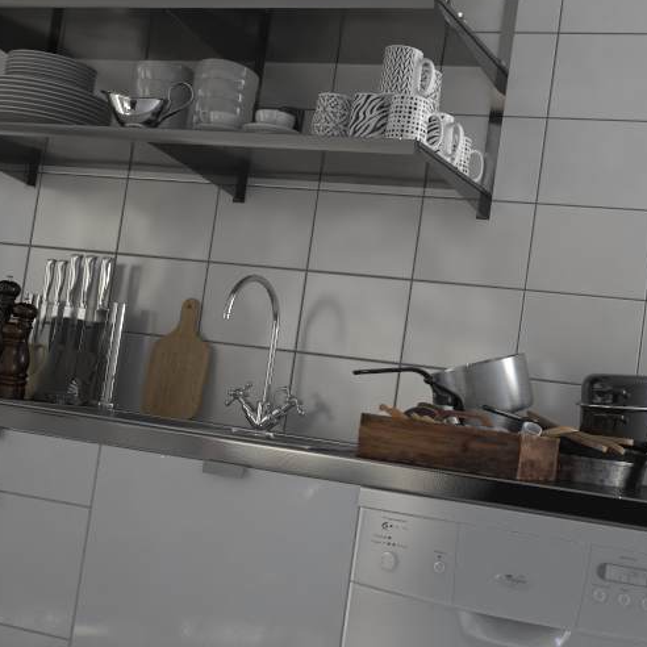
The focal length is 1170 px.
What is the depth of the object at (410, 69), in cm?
231.6
